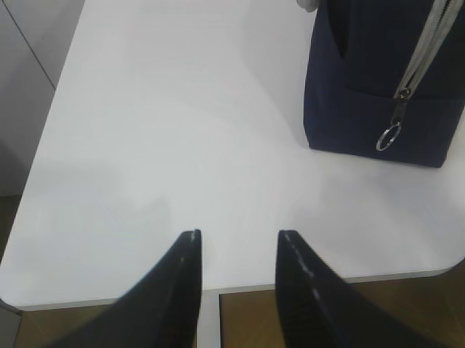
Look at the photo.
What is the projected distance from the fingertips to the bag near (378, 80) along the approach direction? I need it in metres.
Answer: around 0.225 m
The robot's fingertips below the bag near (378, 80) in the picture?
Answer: yes
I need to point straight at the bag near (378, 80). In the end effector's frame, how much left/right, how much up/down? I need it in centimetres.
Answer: right 12.6 cm; up 2.5 cm
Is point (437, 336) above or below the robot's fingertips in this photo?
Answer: below
